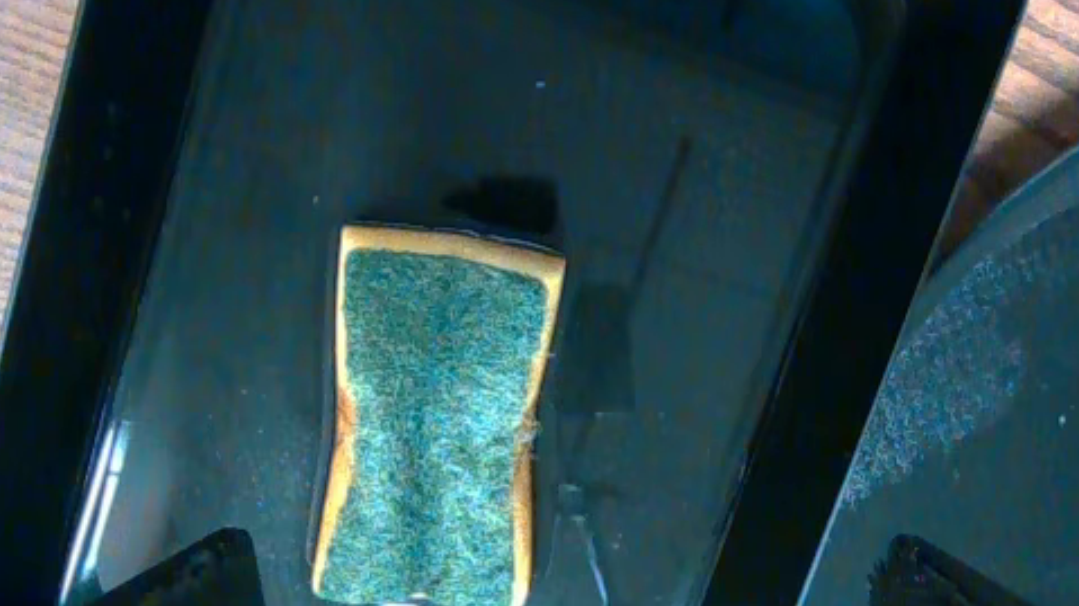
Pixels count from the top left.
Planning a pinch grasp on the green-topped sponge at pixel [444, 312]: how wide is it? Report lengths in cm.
approximately 4.7 cm
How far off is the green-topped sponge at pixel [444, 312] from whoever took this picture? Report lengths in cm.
approximately 17.0 cm
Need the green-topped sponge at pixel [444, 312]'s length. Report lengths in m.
approximately 0.092 m
